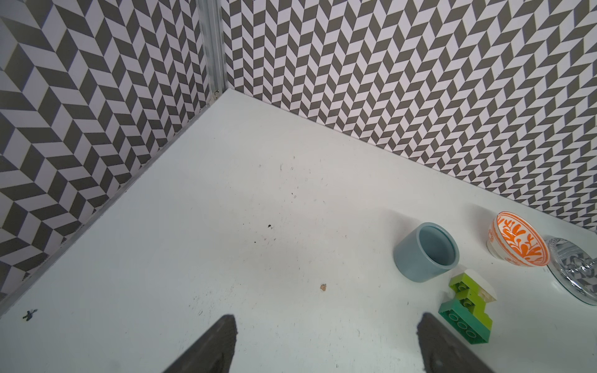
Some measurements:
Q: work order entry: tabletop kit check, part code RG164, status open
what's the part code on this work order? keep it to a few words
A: RG164
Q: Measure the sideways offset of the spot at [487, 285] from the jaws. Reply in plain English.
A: About 30.2 cm to the right, I think.
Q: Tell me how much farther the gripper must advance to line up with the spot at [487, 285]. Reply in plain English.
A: 20.4 cm.
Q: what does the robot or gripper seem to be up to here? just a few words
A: probably handling small tabletop objects
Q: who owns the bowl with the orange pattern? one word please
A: unknown
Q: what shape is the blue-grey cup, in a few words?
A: round, like a cylinder
